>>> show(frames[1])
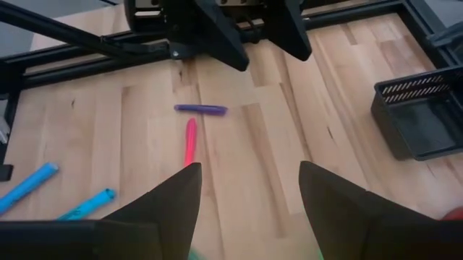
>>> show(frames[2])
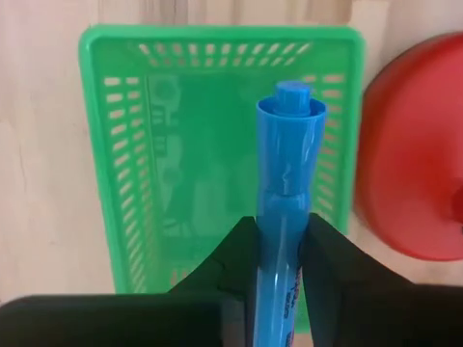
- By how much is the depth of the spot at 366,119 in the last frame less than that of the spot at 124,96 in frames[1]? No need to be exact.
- 23 centimetres
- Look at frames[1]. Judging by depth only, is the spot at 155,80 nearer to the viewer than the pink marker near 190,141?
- no
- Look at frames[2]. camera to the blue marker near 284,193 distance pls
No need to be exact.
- about 9 centimetres
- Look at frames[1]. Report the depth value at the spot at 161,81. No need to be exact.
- about 42 centimetres
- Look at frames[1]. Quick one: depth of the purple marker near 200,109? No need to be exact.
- about 38 centimetres
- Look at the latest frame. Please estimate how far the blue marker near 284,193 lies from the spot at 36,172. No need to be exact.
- about 17 centimetres
